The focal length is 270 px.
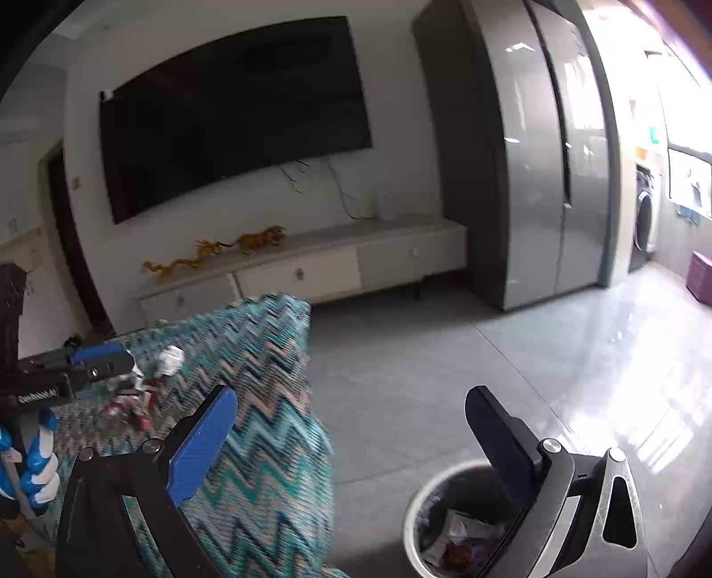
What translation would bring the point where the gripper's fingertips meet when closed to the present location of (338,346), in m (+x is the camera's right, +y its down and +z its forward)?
(-0.055, 0.121, 1.057)

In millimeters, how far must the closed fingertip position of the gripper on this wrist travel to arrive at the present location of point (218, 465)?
229

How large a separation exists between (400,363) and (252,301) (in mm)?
646

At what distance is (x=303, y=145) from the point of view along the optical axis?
1.190m

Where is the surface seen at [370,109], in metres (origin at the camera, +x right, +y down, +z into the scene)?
(0.105, -1.089, 1.197)

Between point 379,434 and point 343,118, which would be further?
point 343,118

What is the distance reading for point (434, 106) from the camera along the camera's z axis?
118.7 cm

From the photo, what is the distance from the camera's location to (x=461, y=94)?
0.912 metres

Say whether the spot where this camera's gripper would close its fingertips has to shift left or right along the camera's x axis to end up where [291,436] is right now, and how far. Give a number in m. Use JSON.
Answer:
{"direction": "left", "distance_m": 0.067}

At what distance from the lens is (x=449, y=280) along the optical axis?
154.7 cm

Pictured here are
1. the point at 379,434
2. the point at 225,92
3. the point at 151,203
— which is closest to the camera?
the point at 379,434

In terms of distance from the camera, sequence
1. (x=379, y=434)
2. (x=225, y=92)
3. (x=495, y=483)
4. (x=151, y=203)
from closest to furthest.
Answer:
(x=495, y=483)
(x=379, y=434)
(x=225, y=92)
(x=151, y=203)

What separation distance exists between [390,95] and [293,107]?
21.41 inches

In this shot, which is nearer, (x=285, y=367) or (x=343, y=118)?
(x=285, y=367)

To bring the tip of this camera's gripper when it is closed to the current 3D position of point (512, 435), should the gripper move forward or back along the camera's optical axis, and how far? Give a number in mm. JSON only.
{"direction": "back", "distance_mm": 60}

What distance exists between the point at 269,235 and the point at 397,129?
919 mm

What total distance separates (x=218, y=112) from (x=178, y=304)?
3.348 feet

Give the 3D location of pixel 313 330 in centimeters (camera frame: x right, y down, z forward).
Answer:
(-18.1, 10.1, 132.7)

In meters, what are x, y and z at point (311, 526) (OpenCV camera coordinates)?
(-0.037, 0.201, 0.194)

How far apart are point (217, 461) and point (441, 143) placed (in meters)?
1.657

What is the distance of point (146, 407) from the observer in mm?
314

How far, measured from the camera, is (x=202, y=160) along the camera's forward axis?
1.114m

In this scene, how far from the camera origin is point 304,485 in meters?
0.229

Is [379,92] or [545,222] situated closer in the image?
[545,222]

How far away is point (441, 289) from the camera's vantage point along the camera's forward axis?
1491 millimetres

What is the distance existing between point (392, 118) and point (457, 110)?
38.3 cm

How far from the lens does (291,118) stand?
1.107 metres
